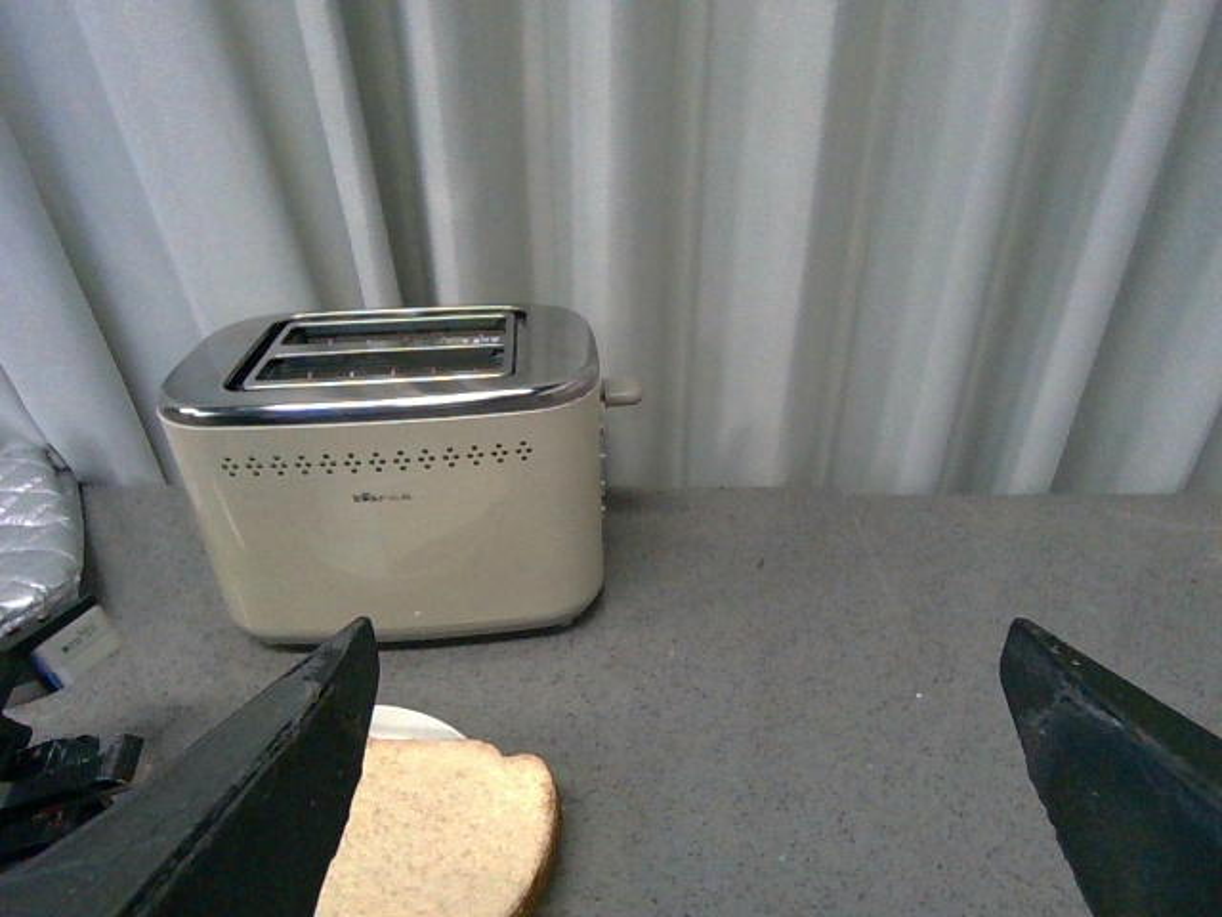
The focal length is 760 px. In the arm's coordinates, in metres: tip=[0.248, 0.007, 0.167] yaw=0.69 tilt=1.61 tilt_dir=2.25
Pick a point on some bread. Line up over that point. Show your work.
Bread: pixel (451, 831)
Spot straight below the gripper: below the picture
Gap right in the picture ≈ -0.091 m
Gap up in the picture ≈ 0.157 m
Picture right, in the arm's axes = (cos(yaw), sin(yaw)) = (cos(0.69), sin(0.69)) = (0.771, 0.637)
Picture up, in the arm's axes = (-sin(yaw), cos(yaw)) = (-0.637, 0.771)
Move = gap right × picture right + gap up × picture up = -0.091 × (0.771, 0.637) + 0.157 × (-0.637, 0.771) = (-0.170, 0.063) m
Goal = tip + move = (0.248, 0.007) + (-0.170, 0.063) = (0.078, 0.070) m
Length of the move = √((-0.170)² + 0.063²) = 0.181 m
Already lined up (within 0.02 m)? 0.181 ≥ 0.02, so no
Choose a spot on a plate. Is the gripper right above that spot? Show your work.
Plate: pixel (392, 721)
Spot straight below the gripper: below the picture
Gap right in the picture ≈ -0.140 m
Gap up in the picture ≈ 0.233 m
Picture right, in the arm's axes = (cos(yaw), sin(yaw)) = (cos(0.69), sin(0.69)) = (0.771, 0.637)
Picture up, in the arm's axes = (-sin(yaw), cos(yaw)) = (-0.637, 0.771)
Move = gap right × picture right + gap up × picture up = -0.140 × (0.771, 0.637) + 0.233 × (-0.637, 0.771) = (-0.256, 0.090) m
Goal = tip + move = (0.248, 0.007) + (-0.256, 0.090) = (-0.008, 0.097) m
Length of the move = √((-0.256)² + 0.090²) = 0.271 m
Lined up (within 0.02 m)? 0.271 ≥ 0.02, so no
